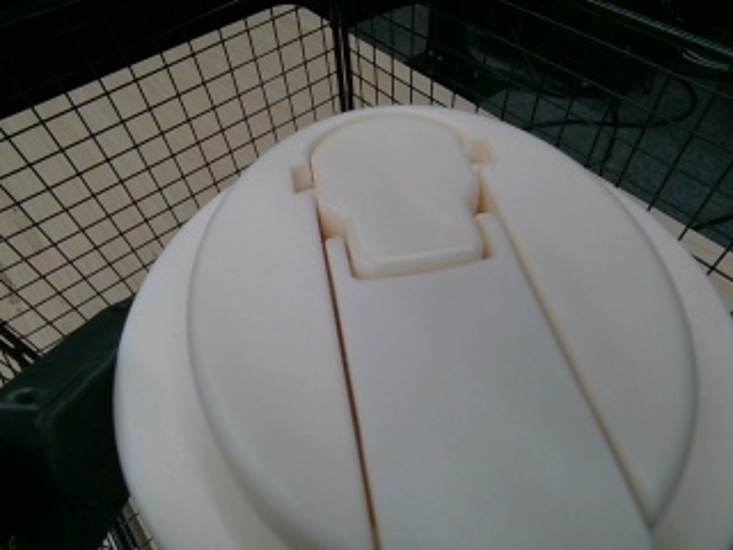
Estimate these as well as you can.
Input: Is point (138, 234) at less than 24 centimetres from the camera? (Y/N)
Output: N
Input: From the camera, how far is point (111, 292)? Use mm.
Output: 293 millimetres
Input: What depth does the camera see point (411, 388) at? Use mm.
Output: 57 millimetres
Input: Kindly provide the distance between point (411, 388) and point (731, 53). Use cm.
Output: 13.0 centimetres
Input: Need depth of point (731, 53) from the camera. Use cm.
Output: 12.6 centimetres
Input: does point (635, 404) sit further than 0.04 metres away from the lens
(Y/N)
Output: Y
